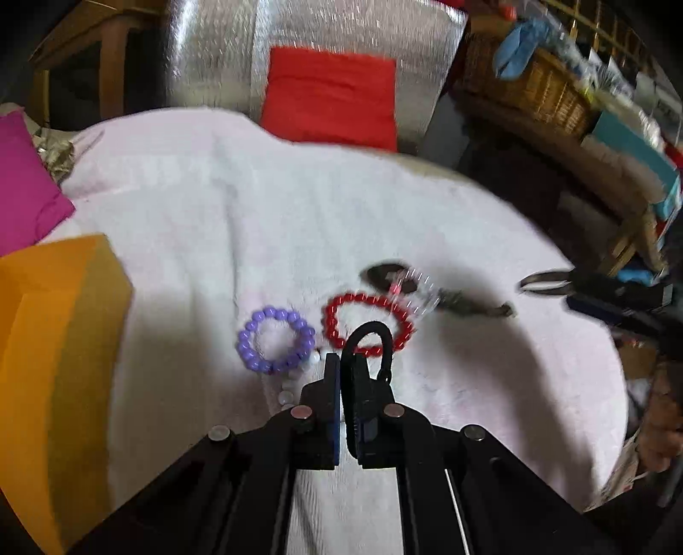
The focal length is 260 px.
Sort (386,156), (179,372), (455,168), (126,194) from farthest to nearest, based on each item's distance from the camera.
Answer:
1. (455,168)
2. (386,156)
3. (126,194)
4. (179,372)

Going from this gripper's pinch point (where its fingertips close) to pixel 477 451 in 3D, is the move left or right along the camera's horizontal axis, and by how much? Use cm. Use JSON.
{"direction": "right", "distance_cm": 3.7}

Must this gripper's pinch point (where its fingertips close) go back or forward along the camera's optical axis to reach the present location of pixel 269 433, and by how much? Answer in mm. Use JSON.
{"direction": "back", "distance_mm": 66}

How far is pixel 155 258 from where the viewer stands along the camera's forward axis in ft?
0.670

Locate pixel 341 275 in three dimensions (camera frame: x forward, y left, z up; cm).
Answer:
(23.2, 0.0, 1.6)

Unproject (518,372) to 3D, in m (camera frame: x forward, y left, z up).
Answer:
(0.198, -0.167, -0.074)

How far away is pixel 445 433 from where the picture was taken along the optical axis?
70 millimetres

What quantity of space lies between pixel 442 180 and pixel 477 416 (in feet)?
1.577

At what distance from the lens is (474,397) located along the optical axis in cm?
17.4

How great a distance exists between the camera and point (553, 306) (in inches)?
11.51

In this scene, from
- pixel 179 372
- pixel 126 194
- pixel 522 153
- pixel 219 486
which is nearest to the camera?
pixel 219 486

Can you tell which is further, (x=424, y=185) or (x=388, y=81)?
(x=388, y=81)

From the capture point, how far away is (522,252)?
1.190 ft

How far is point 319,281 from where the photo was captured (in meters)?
0.221

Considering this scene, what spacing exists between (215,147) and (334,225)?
10.80 inches

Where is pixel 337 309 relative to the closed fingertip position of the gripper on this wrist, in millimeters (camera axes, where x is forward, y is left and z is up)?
(72, 3, 22)

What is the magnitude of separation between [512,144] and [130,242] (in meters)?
1.126

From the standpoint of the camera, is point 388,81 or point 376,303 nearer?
point 376,303

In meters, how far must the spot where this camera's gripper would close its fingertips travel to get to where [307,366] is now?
0.047

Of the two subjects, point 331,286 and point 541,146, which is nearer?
point 331,286

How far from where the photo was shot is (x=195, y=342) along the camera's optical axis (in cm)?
16.4

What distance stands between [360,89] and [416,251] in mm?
633

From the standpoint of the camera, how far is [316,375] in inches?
6.59

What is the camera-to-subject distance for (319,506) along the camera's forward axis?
11.2 cm

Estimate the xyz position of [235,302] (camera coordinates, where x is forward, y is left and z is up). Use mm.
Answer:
(192, 82, -7)

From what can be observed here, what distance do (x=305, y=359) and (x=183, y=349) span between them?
88 millimetres

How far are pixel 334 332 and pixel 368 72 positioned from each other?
0.824 meters
